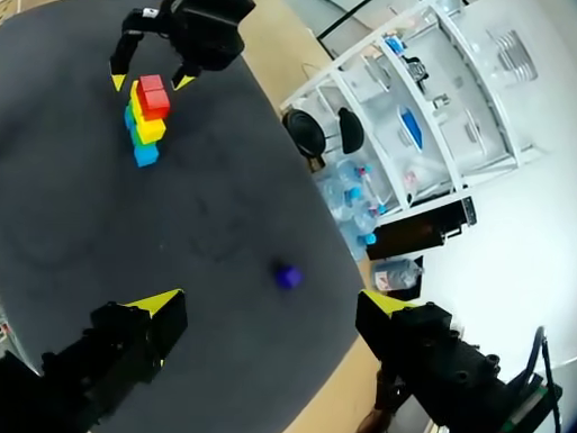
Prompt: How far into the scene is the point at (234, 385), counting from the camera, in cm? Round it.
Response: approximately 32 cm

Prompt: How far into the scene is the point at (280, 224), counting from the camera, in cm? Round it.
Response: approximately 47 cm

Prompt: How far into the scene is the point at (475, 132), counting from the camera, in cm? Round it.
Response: approximately 99 cm

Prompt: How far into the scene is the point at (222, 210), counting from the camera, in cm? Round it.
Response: approximately 40 cm

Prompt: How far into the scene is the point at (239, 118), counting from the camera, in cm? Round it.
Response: approximately 47 cm

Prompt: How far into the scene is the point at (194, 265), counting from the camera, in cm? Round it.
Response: approximately 34 cm

